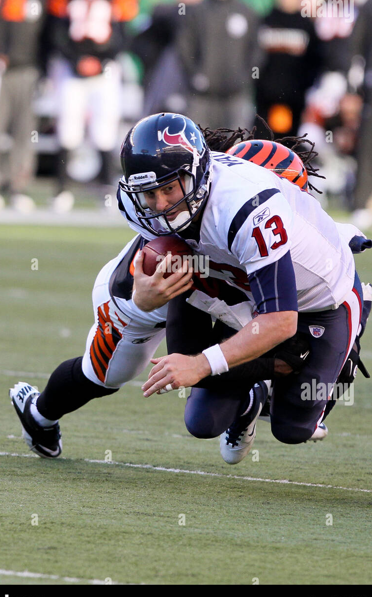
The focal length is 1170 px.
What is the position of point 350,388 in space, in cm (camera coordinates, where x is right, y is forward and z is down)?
(85, 609, 47)

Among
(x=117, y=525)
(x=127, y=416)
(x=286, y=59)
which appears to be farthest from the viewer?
(x=286, y=59)

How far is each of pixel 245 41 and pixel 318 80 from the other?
73.9 inches

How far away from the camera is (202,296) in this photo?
4.56m

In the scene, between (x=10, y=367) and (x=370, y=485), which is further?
(x=10, y=367)

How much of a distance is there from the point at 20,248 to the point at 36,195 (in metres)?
6.78

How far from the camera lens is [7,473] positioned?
4630mm

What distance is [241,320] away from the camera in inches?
180

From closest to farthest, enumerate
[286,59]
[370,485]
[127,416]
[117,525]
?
[117,525] < [370,485] < [127,416] < [286,59]

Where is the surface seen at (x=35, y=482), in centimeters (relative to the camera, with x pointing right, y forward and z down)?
(-58, 451, 71)

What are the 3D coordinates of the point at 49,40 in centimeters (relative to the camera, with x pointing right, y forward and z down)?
(-181, 1546, -341)

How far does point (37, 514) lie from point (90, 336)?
42.6 inches

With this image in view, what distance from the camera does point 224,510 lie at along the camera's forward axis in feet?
13.9

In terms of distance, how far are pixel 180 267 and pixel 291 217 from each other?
427 millimetres

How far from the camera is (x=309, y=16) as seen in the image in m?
15.1

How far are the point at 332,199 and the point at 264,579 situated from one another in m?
16.0

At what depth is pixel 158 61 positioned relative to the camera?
51.5ft

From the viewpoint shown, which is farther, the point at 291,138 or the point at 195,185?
the point at 291,138

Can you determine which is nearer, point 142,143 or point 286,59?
point 142,143

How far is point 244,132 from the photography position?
18.1 feet

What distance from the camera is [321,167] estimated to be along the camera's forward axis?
17.0 m

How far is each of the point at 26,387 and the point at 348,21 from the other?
38.4 feet

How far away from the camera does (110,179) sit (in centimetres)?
1651
